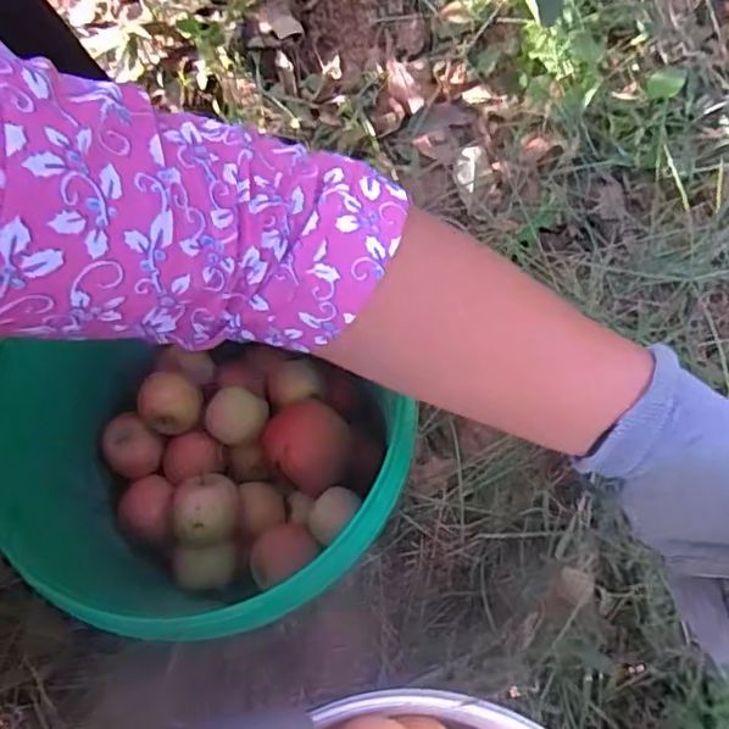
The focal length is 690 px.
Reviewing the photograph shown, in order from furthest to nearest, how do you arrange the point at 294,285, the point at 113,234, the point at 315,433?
the point at 315,433, the point at 294,285, the point at 113,234

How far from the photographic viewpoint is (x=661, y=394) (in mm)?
305

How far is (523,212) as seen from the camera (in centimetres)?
72.9

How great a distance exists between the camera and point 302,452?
53.3cm

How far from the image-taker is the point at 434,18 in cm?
78.3

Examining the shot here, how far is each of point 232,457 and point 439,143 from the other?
0.403 metres

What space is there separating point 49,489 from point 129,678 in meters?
0.204

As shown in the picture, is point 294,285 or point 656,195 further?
point 656,195

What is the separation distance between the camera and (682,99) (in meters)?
0.698

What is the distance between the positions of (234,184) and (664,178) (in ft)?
1.856

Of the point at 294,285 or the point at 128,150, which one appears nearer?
the point at 128,150

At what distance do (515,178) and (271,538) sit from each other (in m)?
0.450

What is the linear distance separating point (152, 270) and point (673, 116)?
651mm

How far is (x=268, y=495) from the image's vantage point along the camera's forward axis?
1.861 ft

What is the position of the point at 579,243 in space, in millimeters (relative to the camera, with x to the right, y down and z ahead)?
(222, -125, 713)

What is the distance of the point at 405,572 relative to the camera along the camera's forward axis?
23.57 inches

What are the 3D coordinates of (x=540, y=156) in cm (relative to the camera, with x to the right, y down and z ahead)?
(18.9, -22.2, 73.9)

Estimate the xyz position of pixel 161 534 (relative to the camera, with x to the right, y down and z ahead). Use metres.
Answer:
(-0.160, 0.134, 0.545)

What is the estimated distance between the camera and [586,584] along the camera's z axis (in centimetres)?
48.1

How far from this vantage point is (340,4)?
30.00 inches

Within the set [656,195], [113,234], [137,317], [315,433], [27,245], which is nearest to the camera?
[27,245]

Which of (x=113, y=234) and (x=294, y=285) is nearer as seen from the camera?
(x=113, y=234)

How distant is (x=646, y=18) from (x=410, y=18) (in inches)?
10.00
